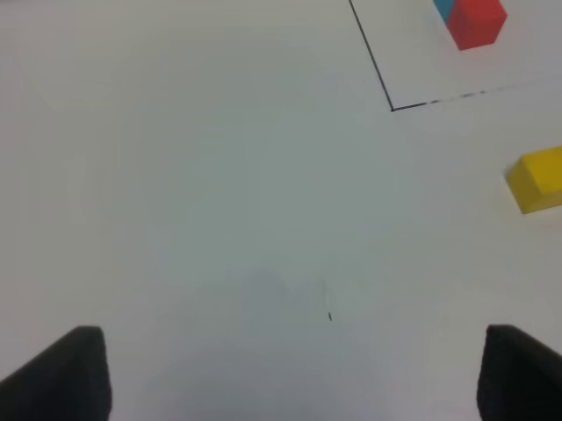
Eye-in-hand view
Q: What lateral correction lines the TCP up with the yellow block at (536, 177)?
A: 20.7 cm right
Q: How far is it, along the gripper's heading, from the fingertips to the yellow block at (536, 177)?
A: 32.0 cm
